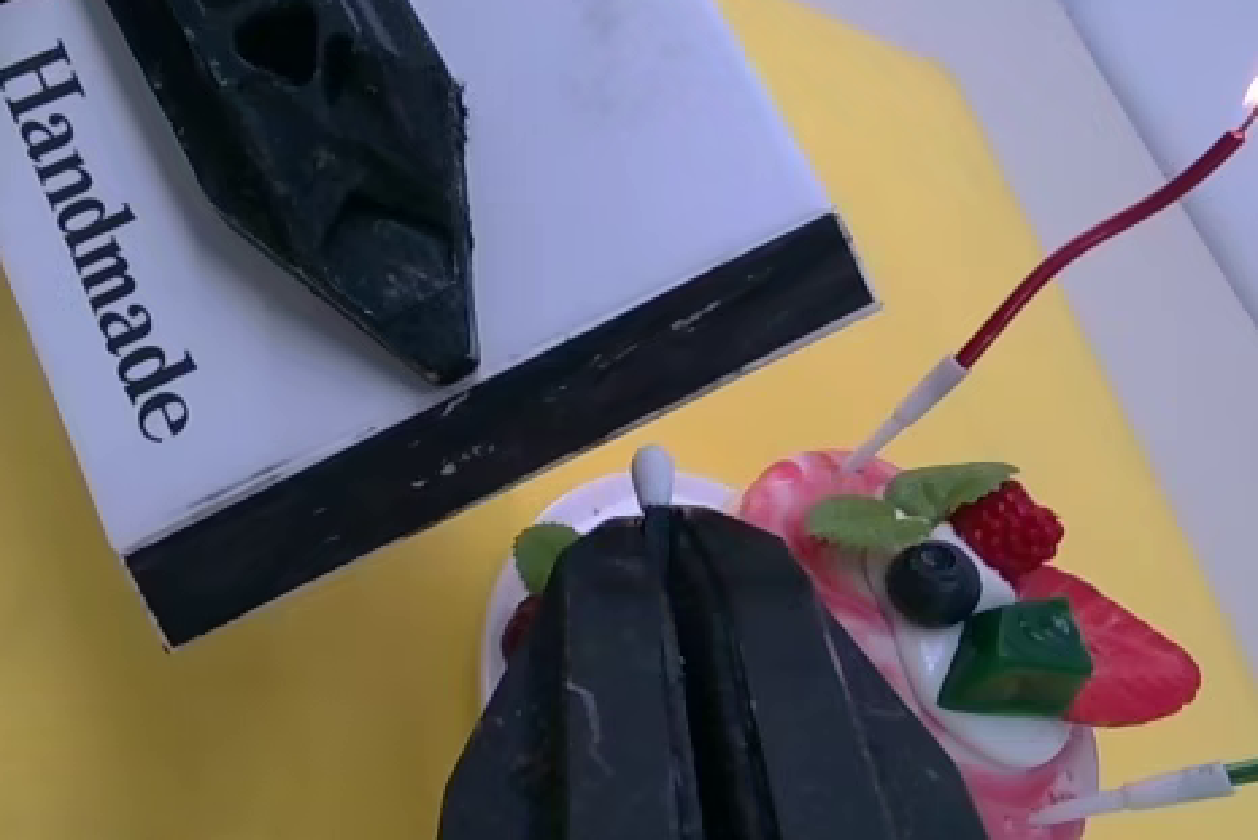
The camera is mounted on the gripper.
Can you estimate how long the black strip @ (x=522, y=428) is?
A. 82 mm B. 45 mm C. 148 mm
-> A
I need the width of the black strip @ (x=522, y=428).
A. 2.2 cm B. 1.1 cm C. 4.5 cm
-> B
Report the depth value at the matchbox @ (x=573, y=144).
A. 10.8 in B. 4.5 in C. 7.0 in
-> B
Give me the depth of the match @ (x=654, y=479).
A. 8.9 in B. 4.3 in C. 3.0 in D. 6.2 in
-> B
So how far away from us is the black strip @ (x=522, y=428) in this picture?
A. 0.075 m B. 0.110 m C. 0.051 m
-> B
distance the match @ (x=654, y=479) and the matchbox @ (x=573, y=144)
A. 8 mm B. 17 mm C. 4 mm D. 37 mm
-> D
